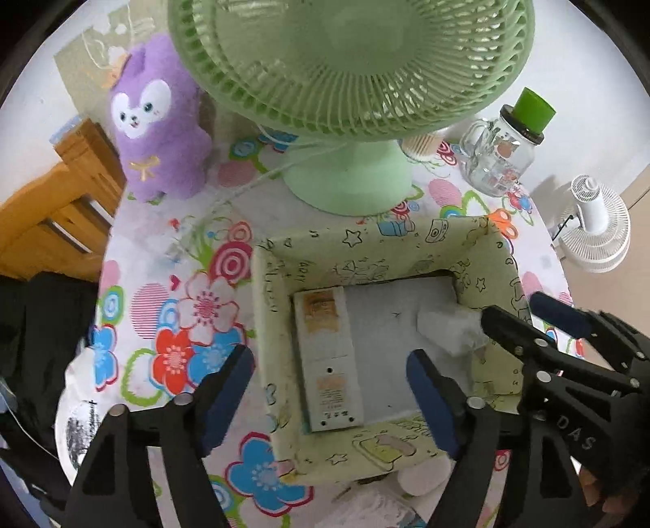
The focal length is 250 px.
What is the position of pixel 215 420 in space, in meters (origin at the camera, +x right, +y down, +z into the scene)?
(-0.039, 0.048, 0.072)

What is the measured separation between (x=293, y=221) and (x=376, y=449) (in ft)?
0.775

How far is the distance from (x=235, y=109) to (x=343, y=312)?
18.4 centimetres

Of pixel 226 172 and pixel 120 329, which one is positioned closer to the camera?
pixel 120 329

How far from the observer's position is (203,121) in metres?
0.273

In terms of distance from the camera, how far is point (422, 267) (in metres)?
0.216

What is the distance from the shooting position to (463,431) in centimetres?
6.1

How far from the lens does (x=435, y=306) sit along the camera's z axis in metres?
0.237

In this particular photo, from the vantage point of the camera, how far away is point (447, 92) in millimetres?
99

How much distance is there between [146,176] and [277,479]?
361 millimetres

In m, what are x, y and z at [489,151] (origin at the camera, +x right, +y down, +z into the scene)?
(0.224, -0.182, 0.255)

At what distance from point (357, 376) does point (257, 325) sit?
0.117m

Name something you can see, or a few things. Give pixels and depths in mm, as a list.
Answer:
- fabric box (365,252): 174 mm
- remote control (329,358): 196 mm

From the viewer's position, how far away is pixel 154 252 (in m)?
0.249

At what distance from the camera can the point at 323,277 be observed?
0.196 m

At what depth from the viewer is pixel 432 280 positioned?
0.247m

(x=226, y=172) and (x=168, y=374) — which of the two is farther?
(x=226, y=172)

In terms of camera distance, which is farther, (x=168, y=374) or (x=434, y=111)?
(x=168, y=374)
